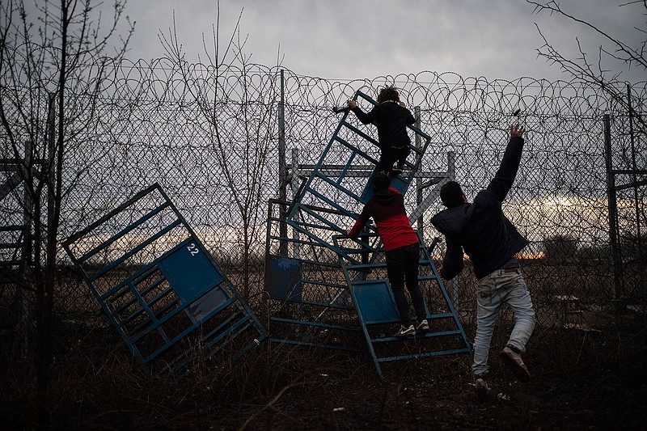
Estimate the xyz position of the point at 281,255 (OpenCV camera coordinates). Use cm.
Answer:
(-45, 42, 546)

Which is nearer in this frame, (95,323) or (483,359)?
(483,359)

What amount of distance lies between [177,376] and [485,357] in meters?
2.45

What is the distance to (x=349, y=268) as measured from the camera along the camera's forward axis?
16.3 feet

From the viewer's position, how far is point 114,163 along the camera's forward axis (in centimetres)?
529

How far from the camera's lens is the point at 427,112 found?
19.5 feet

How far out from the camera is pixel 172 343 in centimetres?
433

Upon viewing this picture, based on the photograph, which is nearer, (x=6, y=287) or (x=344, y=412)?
(x=344, y=412)

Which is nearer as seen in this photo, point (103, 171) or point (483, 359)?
point (483, 359)

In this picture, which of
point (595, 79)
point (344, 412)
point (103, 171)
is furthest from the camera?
point (103, 171)

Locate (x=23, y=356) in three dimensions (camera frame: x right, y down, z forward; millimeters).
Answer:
(-2584, 1210, 4438)

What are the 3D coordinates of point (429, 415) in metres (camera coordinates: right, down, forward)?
(0.73, 1.36, 3.52)

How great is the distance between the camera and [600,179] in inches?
232

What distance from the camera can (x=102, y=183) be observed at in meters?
5.23

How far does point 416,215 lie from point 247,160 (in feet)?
6.47

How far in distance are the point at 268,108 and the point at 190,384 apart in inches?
117

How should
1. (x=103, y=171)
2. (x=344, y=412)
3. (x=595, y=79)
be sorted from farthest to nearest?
(x=103, y=171) → (x=595, y=79) → (x=344, y=412)

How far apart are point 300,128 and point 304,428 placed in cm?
329

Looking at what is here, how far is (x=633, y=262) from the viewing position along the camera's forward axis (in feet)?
16.3

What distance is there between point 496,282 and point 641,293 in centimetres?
209

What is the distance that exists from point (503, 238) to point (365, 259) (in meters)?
1.84

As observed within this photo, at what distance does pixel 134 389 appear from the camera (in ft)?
12.5

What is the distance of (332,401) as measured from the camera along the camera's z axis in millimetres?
3902
